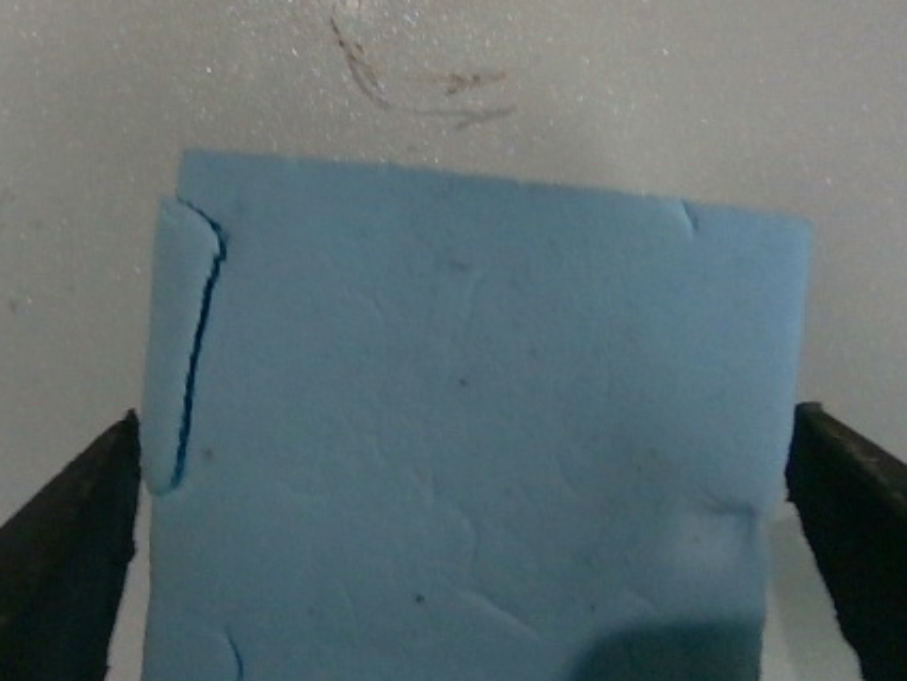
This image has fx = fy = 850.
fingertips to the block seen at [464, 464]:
0.024 metres
